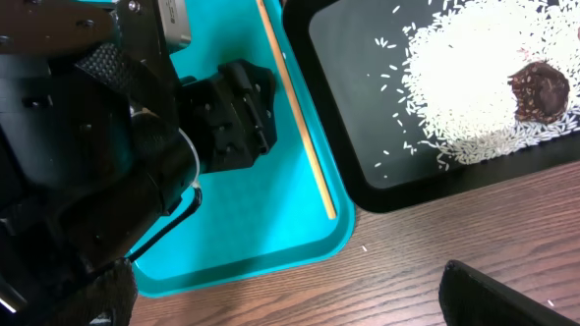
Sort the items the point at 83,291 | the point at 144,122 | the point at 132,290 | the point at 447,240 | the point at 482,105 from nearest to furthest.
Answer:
the point at 83,291 → the point at 132,290 → the point at 144,122 → the point at 482,105 → the point at 447,240

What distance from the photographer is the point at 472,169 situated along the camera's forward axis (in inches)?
9.99

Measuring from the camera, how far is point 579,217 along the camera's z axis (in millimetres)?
238

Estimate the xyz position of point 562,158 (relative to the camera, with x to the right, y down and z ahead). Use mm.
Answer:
(194, -3, 226)

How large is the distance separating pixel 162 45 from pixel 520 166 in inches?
10.31

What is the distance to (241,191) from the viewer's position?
32.8cm

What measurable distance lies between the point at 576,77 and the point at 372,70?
0.140 m

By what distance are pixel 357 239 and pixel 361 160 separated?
7.4cm

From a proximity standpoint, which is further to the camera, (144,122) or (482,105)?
(482,105)

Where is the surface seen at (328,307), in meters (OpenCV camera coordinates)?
(0.039, 0.144, 0.319)

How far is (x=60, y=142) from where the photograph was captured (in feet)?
0.375

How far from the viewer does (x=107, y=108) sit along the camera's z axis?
0.129 meters

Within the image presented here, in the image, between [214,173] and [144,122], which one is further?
[214,173]

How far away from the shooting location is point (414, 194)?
0.267 metres

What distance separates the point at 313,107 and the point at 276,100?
0.041 metres

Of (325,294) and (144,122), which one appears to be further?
(325,294)

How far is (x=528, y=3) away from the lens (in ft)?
0.739

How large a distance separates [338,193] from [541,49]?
186 millimetres

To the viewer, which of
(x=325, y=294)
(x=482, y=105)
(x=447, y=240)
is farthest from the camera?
(x=325, y=294)

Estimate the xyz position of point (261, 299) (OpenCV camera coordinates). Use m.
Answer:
(-0.030, 0.148, 0.344)

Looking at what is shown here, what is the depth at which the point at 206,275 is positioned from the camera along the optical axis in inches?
13.99

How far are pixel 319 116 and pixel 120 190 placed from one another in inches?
6.87

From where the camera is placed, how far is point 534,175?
0.798 ft
